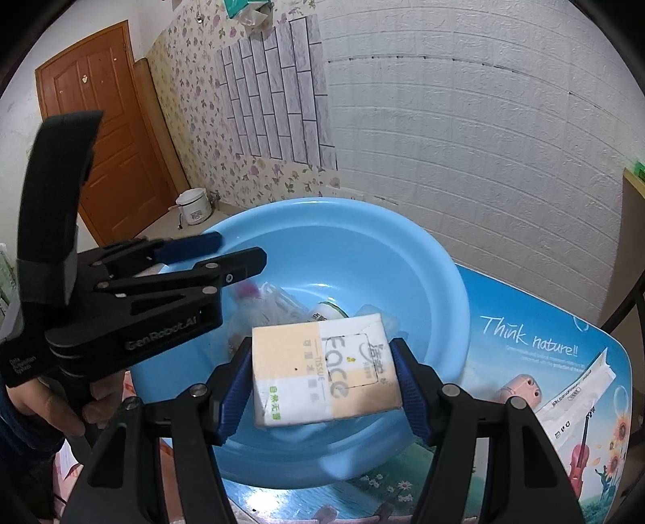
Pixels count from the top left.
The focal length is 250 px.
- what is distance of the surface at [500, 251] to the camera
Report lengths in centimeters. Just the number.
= 60.9
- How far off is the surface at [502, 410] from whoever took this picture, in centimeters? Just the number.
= 6.0
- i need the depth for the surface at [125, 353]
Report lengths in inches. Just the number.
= 2.7
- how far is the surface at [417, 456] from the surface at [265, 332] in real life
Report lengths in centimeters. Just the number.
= 16.0
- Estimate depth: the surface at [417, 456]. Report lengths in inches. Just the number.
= 5.8
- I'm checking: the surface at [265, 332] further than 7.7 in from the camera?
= no
